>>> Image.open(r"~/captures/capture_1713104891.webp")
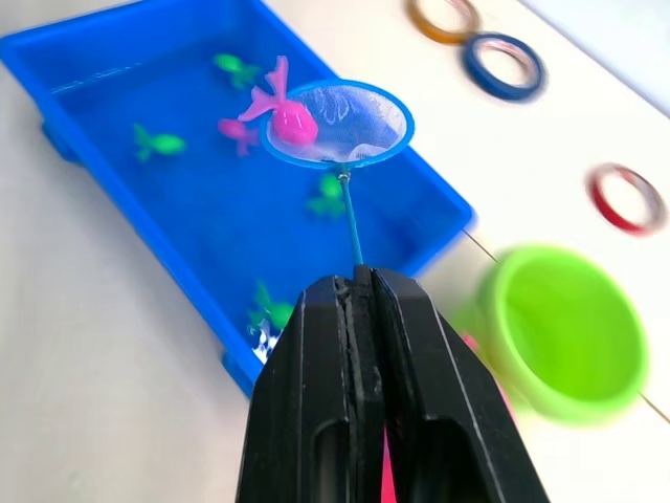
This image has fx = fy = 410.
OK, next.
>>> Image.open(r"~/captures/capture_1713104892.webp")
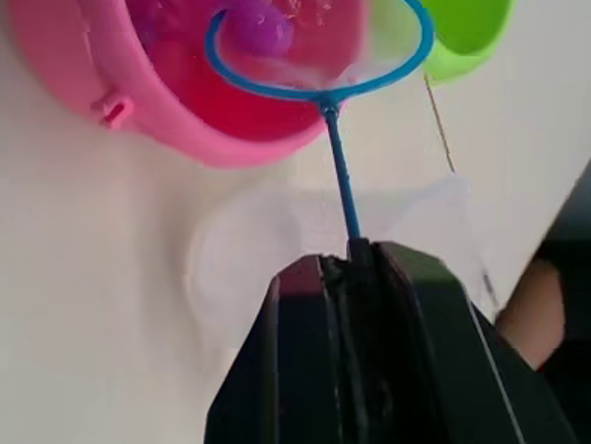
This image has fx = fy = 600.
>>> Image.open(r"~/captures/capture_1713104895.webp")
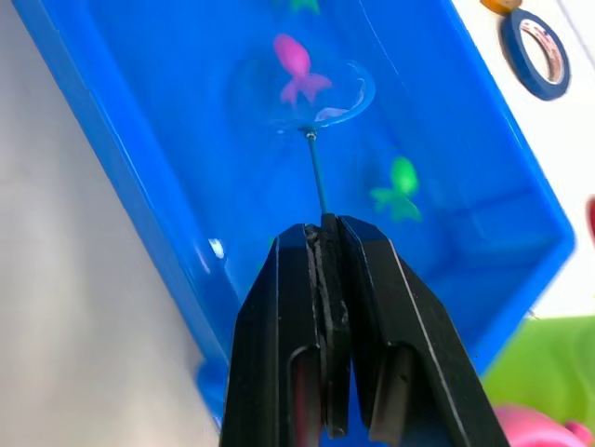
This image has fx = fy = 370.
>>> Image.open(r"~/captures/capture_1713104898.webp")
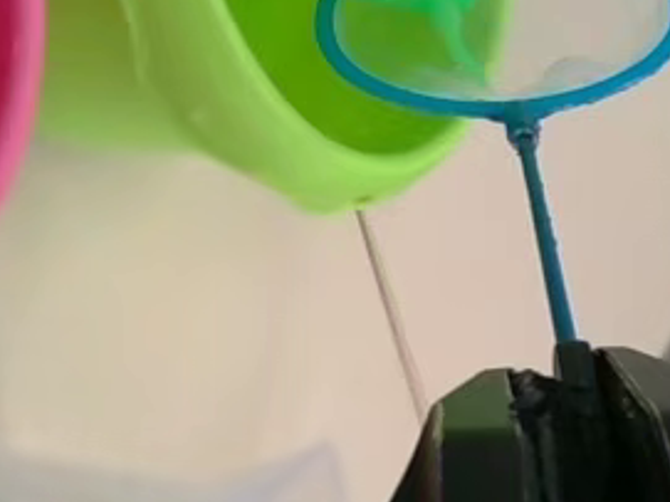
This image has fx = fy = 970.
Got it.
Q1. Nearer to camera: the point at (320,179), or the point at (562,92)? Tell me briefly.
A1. The point at (562,92) is in front.

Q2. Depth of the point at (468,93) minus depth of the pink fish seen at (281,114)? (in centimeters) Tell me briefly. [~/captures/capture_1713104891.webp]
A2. Close to 25.2 cm.

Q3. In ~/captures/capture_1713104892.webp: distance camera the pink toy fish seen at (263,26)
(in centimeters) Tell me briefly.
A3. 19.1 cm.

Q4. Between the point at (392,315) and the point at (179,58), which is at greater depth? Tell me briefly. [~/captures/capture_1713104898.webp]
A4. The farther one is the point at (392,315).

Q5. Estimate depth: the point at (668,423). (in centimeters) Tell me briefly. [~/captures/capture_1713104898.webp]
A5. Estimated at 6.7 cm.

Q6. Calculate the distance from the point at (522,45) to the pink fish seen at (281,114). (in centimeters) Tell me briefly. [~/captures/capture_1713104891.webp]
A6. Approximately 42.0 cm.

